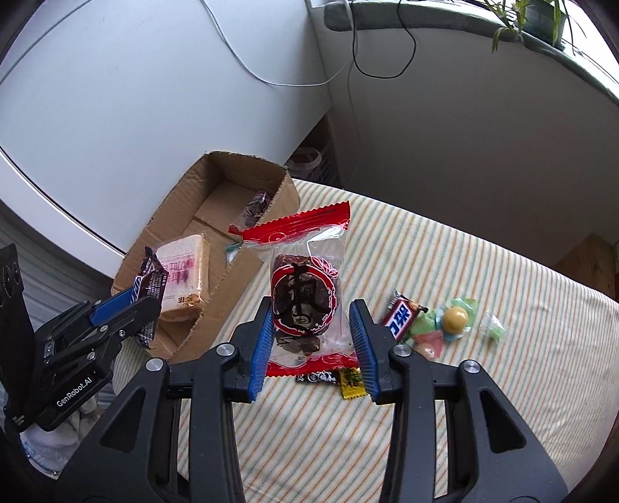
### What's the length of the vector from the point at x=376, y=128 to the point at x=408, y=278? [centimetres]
Straight line: 50 centimetres.

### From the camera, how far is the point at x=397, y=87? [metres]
About 0.43 metres.

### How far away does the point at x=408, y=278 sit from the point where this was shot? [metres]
The point at x=408, y=278 sits about 0.22 metres away.

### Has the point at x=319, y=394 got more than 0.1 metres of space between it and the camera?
Yep

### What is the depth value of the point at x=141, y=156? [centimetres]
It's roughly 24 centimetres from the lens.

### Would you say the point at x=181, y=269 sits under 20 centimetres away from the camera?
Nope

